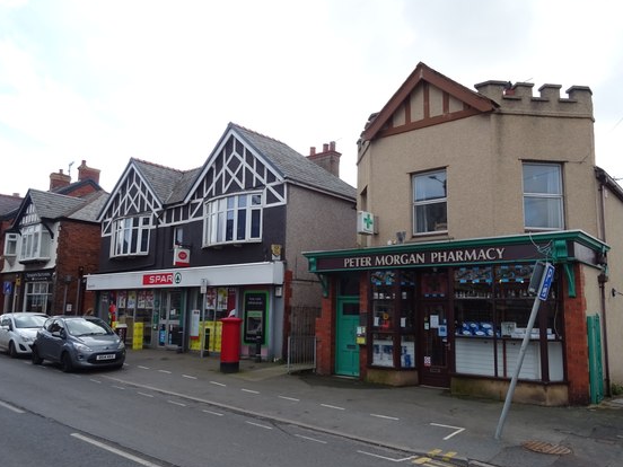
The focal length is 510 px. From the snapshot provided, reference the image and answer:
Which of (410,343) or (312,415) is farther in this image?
(410,343)

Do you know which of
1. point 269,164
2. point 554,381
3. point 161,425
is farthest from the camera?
point 269,164

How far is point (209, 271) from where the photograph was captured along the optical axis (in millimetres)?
20136

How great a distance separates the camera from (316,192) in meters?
19.7

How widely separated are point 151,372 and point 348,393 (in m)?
6.55

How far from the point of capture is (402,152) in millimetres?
14634

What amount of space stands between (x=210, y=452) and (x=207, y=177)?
15.8 m

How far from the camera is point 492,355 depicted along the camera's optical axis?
11.9m

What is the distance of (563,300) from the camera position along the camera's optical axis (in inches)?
444

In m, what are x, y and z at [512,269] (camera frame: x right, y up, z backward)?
(4.64, -0.82, -11.80)

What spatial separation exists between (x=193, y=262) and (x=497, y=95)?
13.8 meters

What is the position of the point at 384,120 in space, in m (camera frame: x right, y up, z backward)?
(2.11, 3.28, -14.89)

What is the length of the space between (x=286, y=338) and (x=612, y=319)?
9862mm

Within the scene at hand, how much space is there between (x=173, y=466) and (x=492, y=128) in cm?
1066

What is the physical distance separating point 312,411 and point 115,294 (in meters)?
18.4

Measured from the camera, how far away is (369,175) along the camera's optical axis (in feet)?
50.5

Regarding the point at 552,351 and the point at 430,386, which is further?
the point at 430,386

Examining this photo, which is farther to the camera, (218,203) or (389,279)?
(218,203)

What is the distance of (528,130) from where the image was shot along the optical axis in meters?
13.0

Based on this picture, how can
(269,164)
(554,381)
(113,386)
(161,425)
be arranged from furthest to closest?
(269,164)
(113,386)
(554,381)
(161,425)

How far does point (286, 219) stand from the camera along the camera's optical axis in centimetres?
1843

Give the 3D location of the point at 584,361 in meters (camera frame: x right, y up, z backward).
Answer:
(5.77, -2.71, -10.82)

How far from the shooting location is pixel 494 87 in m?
13.1
